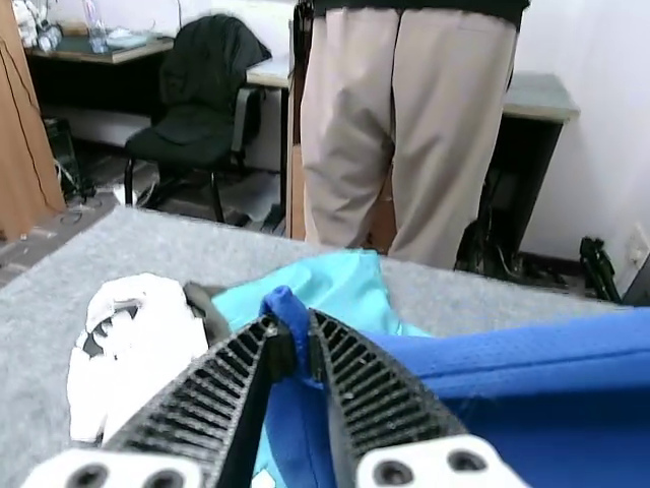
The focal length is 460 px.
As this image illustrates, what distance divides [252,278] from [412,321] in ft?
0.71

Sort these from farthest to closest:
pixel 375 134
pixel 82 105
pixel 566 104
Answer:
1. pixel 82 105
2. pixel 566 104
3. pixel 375 134

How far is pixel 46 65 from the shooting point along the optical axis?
85.42 inches

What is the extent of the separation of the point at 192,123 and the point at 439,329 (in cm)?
153.6

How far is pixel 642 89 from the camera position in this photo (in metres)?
1.32

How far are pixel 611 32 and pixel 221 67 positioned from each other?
1295mm

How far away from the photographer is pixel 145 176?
85.75 inches

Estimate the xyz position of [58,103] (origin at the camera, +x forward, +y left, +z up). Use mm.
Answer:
(2273, 1247, 660)

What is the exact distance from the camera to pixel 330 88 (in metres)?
0.86

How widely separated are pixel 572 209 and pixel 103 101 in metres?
2.05

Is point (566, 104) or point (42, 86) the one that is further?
point (42, 86)

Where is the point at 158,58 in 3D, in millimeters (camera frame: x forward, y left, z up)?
(1987, 660, 768)

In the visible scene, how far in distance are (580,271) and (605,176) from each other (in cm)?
34.2

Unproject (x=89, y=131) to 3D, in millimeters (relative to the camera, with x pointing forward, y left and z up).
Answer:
(2336, 1123, 535)

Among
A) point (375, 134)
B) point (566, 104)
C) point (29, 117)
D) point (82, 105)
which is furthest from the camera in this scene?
point (82, 105)

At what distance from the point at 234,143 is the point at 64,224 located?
80.4cm

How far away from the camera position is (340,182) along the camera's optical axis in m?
0.95

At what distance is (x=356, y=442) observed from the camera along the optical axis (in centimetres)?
8.2

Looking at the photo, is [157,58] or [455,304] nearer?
[455,304]

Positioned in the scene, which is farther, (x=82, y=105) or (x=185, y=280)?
(x=82, y=105)

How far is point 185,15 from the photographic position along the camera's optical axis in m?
1.93

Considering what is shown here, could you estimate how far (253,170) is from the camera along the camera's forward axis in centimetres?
220.9

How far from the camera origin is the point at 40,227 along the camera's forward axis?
6.237 feet
